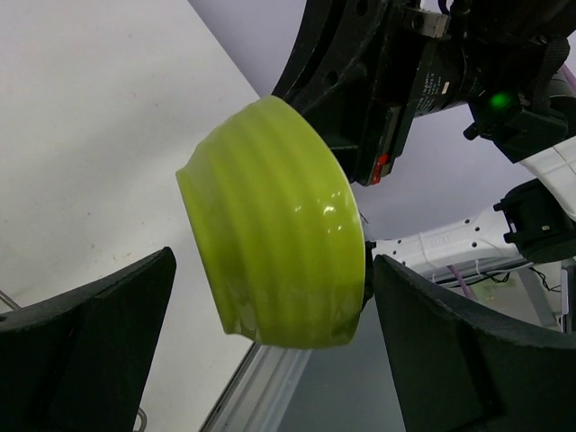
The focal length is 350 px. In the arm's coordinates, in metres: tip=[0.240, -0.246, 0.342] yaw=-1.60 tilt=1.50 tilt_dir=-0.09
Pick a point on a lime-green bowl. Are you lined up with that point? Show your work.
Lime-green bowl: at (273, 211)
Spot straight below the gripper: (272, 260)
Offset right in the picture ~ -0.026 m
Offset up in the picture ~ -0.004 m
Picture right, in the arm's axes = (cos(yaw), sin(yaw)) = (cos(-1.60), sin(-1.60)) = (-0.029, -1.000)
Picture up, in the arm's axes = (-sin(yaw), cos(yaw)) = (1.000, -0.029)
Move = offset right * picture right + offset up * picture up = -0.026 * (-0.029, -1.000) + (-0.004) * (1.000, -0.029) = (-0.003, 0.026) m
Goal = tip + move = (0.240, -0.246) + (-0.003, 0.026) = (0.237, -0.220) m
Distance to move = sqrt((-0.003)**2 + 0.026**2) = 0.026 m
Lined up (within 0.02 m)? 0.026 >= 0.02, so no
